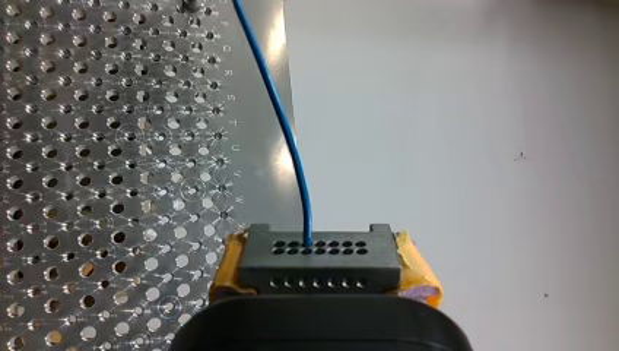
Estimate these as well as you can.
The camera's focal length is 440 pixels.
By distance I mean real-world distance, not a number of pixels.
Question: I want to know how far the point at <24, 51> is from the point at <114, 91>.
Answer: About 2.4 in, straight-line.

Question: What distance separates the point at <24, 51> from the camera?
Answer: Roughly 11.8 in.

Question: Estimate depth: the point at <37, 21>.
Answer: That's 12.0 in.

